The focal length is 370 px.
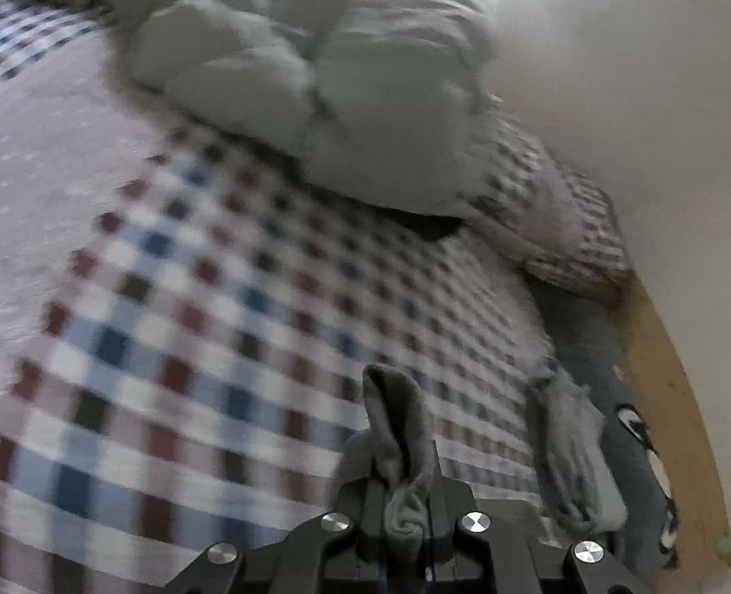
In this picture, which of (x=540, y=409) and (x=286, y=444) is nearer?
(x=286, y=444)

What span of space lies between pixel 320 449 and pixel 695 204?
1.784 metres

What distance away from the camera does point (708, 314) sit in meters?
0.901

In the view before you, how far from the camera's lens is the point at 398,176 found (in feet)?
1.280

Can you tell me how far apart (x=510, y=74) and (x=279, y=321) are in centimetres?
116.4

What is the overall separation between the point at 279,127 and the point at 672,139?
161.9cm

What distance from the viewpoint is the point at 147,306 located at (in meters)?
0.224

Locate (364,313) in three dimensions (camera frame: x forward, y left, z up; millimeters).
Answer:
(393, 1, -17)

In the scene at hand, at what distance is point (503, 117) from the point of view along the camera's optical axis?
0.796 meters

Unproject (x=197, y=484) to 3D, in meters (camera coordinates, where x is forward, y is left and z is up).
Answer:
(0.176, 0.101, -0.103)

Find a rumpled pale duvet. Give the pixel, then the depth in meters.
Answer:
[318, 70], 0.366 meters

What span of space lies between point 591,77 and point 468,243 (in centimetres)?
89.2

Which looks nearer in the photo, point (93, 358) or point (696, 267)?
point (93, 358)

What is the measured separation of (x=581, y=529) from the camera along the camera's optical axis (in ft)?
1.395

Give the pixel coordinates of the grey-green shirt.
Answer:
(398, 431)

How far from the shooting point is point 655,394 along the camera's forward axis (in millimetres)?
928

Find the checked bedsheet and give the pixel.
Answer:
[182,326]

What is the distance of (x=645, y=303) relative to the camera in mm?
1094

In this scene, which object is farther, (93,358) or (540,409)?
(540,409)

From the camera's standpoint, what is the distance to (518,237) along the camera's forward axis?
87.6 centimetres
